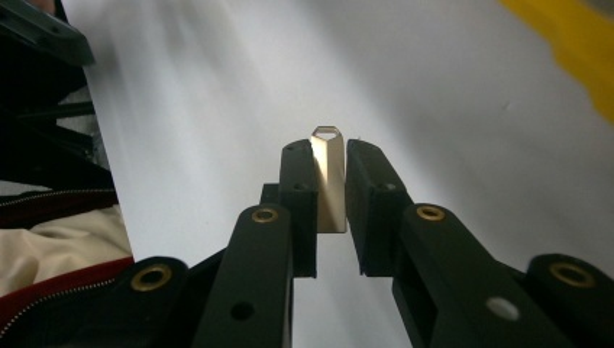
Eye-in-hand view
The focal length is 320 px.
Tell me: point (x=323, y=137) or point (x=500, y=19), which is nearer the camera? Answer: Point (x=323, y=137) is closest.
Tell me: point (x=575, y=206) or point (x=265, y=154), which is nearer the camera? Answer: Point (x=575, y=206) is closest.
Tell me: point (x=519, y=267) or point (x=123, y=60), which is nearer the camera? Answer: Point (x=519, y=267) is closest.
